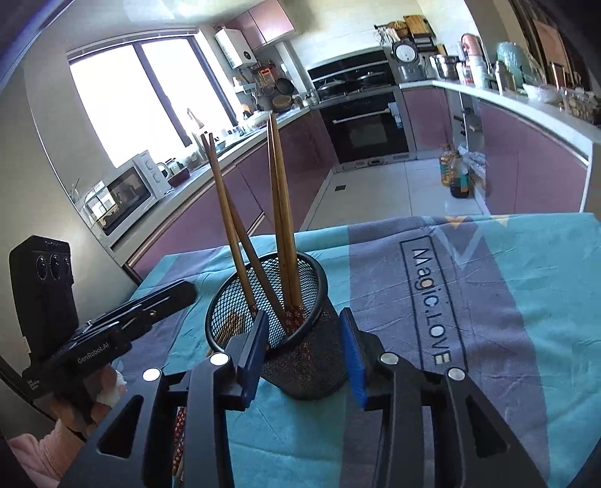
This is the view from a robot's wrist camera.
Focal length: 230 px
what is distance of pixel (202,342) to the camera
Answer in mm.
269 mm

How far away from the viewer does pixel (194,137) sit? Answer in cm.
134.9 cm

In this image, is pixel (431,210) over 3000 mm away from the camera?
nope

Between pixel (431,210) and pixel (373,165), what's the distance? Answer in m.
1.059 m

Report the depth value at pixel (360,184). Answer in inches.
79.2 in

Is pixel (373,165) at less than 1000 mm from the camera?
nope

